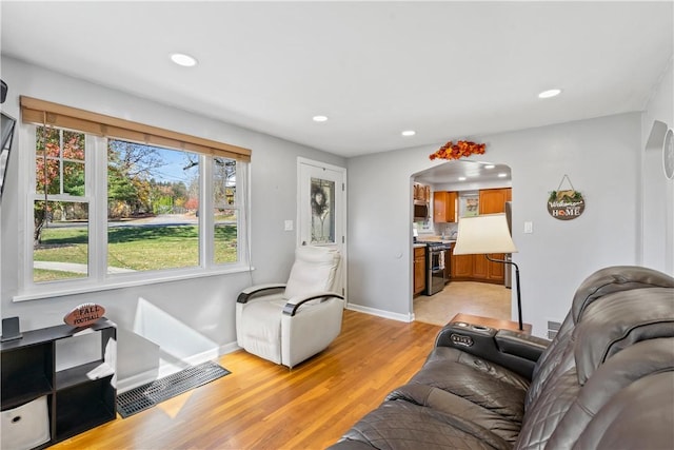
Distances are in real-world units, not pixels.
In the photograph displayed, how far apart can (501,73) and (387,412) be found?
2.20 m

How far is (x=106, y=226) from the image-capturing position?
2.31 metres

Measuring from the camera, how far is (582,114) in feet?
9.27

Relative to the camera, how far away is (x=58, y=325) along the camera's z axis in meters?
2.01

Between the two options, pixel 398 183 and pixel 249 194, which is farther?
pixel 398 183

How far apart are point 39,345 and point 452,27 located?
9.75 ft

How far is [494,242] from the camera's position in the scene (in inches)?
78.3

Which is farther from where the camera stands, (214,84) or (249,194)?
(249,194)

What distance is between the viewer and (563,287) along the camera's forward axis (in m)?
3.06

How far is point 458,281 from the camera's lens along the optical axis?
6.98 m

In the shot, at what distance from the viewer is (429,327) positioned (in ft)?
12.6

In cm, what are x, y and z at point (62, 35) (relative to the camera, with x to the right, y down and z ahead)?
(-151, -105, 165)

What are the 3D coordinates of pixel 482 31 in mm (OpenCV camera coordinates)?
(786, -1044, 1606)

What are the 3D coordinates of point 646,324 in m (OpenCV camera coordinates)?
(0.70, 0.22, 0.67)

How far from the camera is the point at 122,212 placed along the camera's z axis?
7.97 ft

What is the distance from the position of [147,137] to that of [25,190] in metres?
0.86

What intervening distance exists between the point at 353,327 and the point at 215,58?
3213 millimetres

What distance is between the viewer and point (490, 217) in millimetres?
2070

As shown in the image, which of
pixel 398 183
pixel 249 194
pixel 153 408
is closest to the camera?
pixel 153 408

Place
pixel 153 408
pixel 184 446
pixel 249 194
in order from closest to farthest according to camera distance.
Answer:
1. pixel 184 446
2. pixel 153 408
3. pixel 249 194

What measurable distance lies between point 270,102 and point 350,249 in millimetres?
2675

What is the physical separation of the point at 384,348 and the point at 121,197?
2836 millimetres

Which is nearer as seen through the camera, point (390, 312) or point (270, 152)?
point (270, 152)
